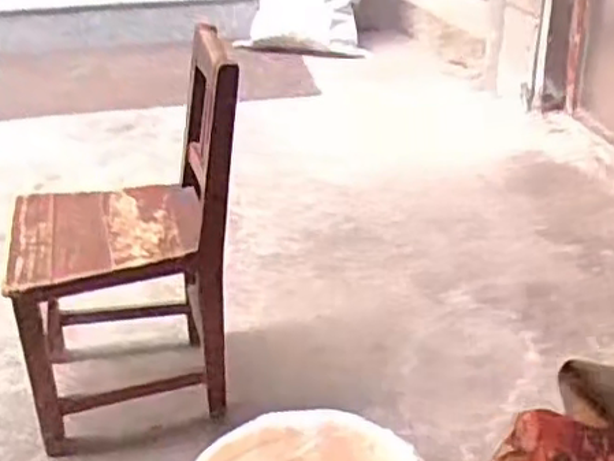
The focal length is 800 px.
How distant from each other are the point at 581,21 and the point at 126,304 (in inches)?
51.28

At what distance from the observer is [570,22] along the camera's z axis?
197.3 cm

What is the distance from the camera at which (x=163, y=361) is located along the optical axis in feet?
4.522

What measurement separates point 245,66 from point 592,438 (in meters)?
2.185

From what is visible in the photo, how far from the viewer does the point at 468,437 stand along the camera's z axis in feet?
3.905

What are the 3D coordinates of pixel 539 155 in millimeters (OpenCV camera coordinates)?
(544, -176, 1875)

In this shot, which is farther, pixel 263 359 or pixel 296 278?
pixel 296 278

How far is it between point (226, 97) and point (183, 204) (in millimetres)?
279

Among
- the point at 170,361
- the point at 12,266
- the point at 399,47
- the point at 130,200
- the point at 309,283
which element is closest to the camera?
the point at 12,266

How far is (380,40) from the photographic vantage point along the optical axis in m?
2.755

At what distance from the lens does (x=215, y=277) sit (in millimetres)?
1152

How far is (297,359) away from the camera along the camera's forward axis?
1.333 meters

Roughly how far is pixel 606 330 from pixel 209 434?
69.7cm

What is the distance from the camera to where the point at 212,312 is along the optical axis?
46.53 inches

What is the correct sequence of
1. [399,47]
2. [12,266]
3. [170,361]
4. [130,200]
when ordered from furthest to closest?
[399,47] > [170,361] > [130,200] > [12,266]

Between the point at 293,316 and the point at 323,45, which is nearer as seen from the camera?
the point at 293,316

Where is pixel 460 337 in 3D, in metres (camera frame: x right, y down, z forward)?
(0.262, 0.182, 1.372)

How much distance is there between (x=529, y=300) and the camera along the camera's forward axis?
1504 millimetres

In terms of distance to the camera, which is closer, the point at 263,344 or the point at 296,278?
the point at 263,344

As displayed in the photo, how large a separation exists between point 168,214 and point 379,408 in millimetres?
443

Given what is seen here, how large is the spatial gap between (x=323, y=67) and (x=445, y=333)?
1.376 metres

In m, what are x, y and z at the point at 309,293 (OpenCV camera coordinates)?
(0.005, 0.118, 1.511)

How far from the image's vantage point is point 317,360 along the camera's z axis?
4.372 feet
